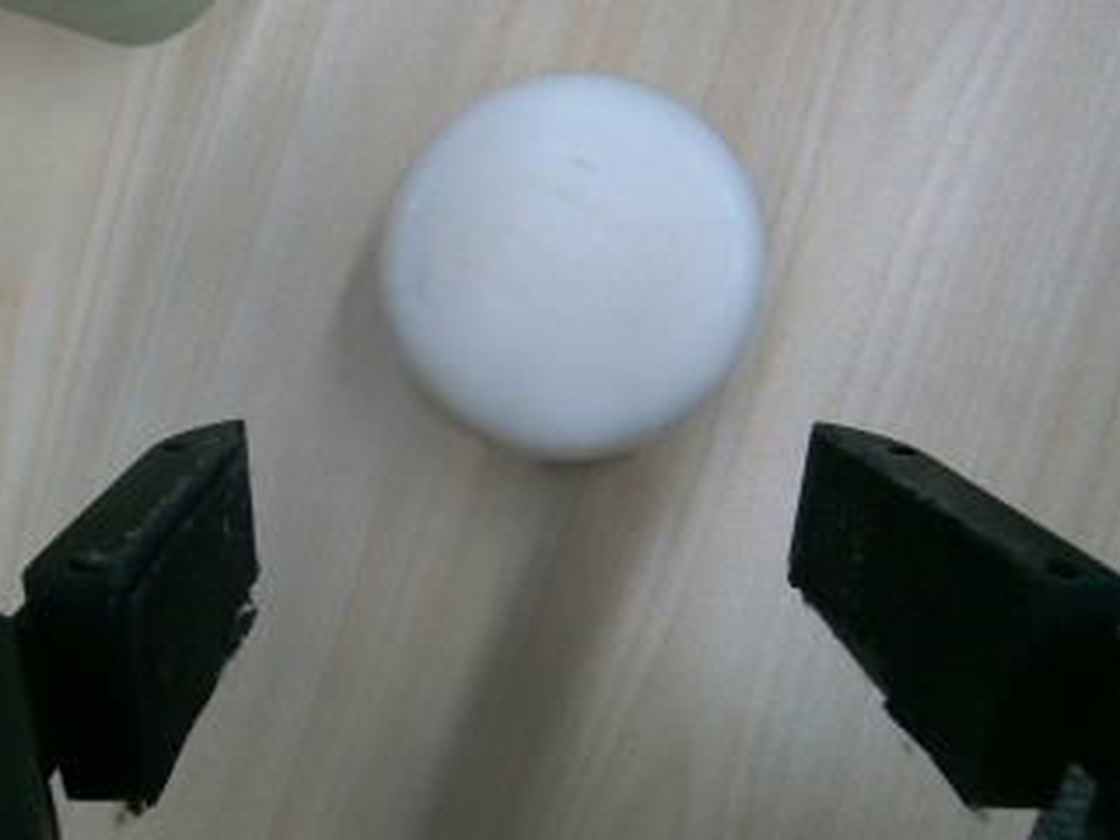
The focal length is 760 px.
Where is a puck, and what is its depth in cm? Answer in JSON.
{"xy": [572, 264], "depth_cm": 12.1}
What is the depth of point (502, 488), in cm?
15.8
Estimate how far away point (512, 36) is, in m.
0.159
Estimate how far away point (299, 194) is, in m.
0.164
